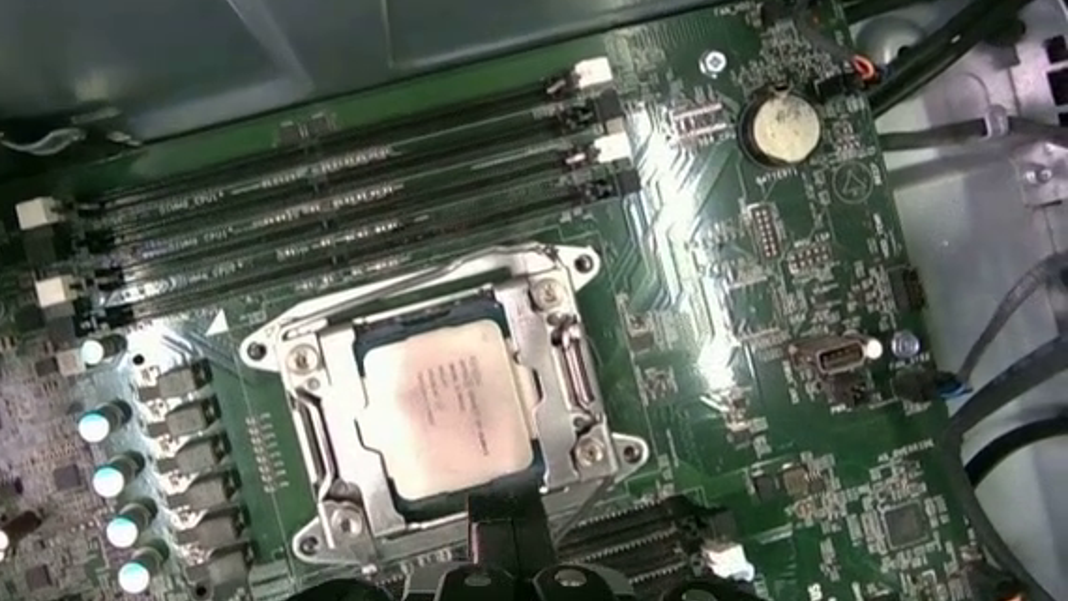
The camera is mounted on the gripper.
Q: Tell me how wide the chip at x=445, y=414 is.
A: 1.7 inches
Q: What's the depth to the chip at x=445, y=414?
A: 7.9 inches
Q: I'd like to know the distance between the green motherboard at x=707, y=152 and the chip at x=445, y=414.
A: 4.2 inches
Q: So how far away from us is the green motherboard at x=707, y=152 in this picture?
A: 8.5 inches
